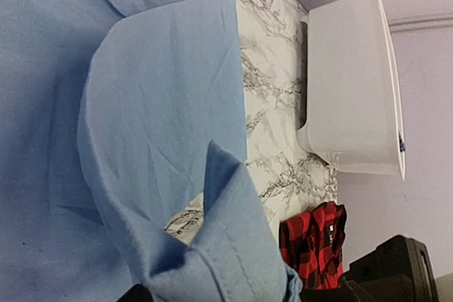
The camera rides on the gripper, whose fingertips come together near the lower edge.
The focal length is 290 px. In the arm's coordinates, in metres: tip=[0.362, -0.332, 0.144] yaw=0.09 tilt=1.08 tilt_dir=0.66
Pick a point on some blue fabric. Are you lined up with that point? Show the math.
Blue fabric: pixel (48, 262)
Spot straight below the gripper: (79, 240)
Gap right in the image ≈ -0.024 m
Gap up in the image ≈ -0.013 m
Image right, in the arm's axes = (cos(yaw), sin(yaw)) = (cos(0.09), sin(0.09)) = (0.996, 0.090)
Image up, in the arm's axes = (-sin(yaw), cos(yaw)) = (-0.090, 0.996)
Move = gap right × image right + gap up × image up = -0.024 × (0.996, 0.090) + (-0.013) × (-0.090, 0.996) = (-0.023, -0.015) m
New position = tip + move = (0.362, -0.332) + (-0.023, -0.015) = (0.339, -0.347) m
Distance to move = √((-0.023)² + (-0.015)²) = 0.027 m
Lined up (within 0.02 m)? 0.027 ≥ 0.02, so no
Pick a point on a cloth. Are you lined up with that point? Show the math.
Cloth: pixel (313, 235)
Spot straight below the gripper: (79, 240)
Gap right in the image ≈ 0.361 m
Gap up in the image ≈ -0.064 m
Image right, in the arm's axes = (cos(yaw), sin(yaw)) = (cos(0.09), sin(0.09)) = (0.996, 0.090)
Image up, in the arm's axes = (-sin(yaw), cos(yaw)) = (-0.090, 0.996)
Move = gap right × image right + gap up × image up = 0.361 × (0.996, 0.090) + (-0.064) × (-0.090, 0.996) = (0.365, -0.031) m
New position = tip + move = (0.362, -0.332) + (0.365, -0.031) = (0.727, -0.363) m
Distance to move = √(0.365² + (-0.031)²) = 0.366 m
Lined up (within 0.02 m)? 0.366 ≥ 0.02, so no
